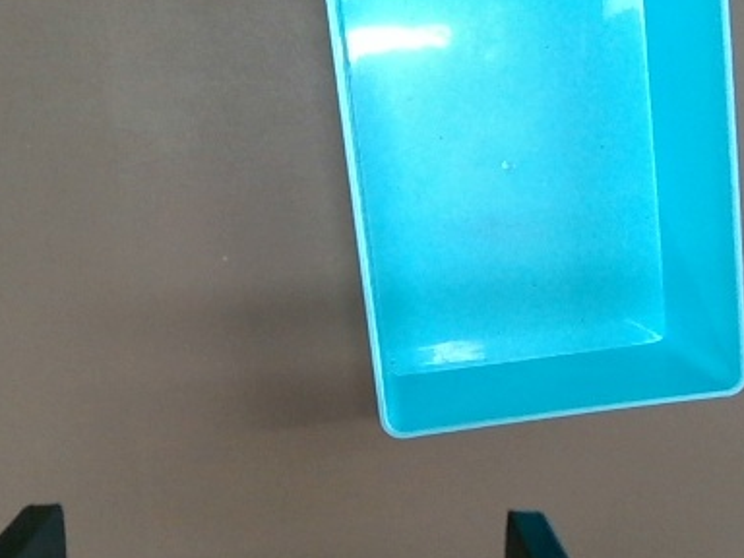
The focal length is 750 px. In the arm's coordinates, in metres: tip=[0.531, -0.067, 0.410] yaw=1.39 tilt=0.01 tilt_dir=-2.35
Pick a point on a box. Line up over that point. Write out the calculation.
Box: pixel (541, 157)
Going straight down, the gripper lands at: (327, 277)
Gap right in the image ~ 0.160 m
Gap up in the image ~ 0.088 m
Image right, in the arm's axes = (cos(yaw), sin(yaw)) = (cos(1.39), sin(1.39)) = (0.180, 0.984)
Image up, in the arm's axes = (-sin(yaw), cos(yaw)) = (-0.984, 0.180)
Move = gap right * image right + gap up * image up = 0.160 * (0.180, 0.984) + 0.088 * (-0.984, 0.180) = (-0.058, 0.173) m
Target = tip + move = (0.531, -0.067) + (-0.058, 0.173) = (0.473, 0.106) m
Length of the move = sqrt((-0.058)**2 + 0.173**2) = 0.182 m
Lined up already (within 0.02 m)? 0.182 >= 0.02, so no
